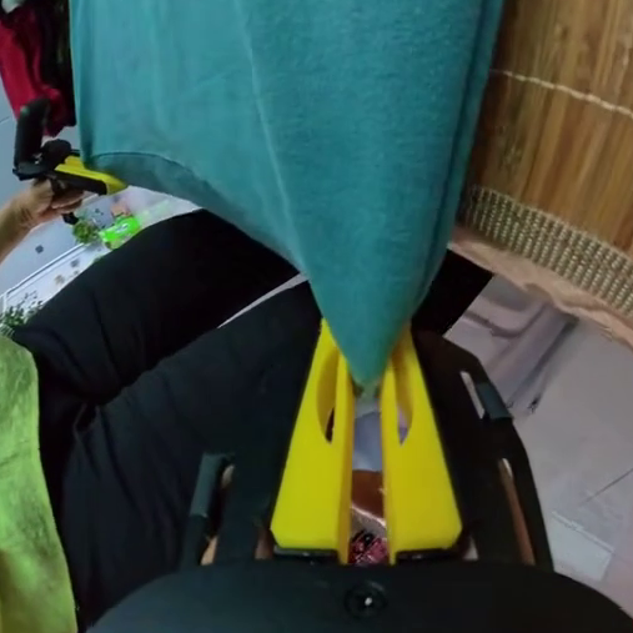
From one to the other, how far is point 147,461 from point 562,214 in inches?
13.23

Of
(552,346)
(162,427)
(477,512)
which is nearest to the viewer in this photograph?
(477,512)

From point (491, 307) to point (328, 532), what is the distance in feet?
2.12

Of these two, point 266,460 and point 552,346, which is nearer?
point 266,460

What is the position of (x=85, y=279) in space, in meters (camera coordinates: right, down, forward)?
(-0.298, -0.051, 0.401)

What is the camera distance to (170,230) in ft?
1.47

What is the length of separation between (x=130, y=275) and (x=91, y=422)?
18.4 centimetres

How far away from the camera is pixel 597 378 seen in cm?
58.7

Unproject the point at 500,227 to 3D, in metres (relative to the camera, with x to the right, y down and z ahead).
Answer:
(0.052, -0.027, 0.089)

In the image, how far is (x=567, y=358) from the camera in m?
0.63

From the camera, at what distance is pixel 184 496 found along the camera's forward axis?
26.6 centimetres

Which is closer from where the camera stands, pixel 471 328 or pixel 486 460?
pixel 486 460

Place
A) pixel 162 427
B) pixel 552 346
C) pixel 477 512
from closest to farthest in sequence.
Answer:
pixel 477 512, pixel 162 427, pixel 552 346

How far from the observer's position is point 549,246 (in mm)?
79

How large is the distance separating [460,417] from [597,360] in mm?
746

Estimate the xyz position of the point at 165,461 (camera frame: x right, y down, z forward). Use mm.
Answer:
(-137, 124, 280)

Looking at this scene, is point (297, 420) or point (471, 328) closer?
point (297, 420)

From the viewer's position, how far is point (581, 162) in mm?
62

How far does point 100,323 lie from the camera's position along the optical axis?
0.38 meters

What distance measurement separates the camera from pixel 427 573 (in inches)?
1.71

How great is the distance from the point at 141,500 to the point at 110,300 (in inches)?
9.41

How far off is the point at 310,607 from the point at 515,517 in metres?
0.04

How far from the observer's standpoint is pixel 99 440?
11.51 inches
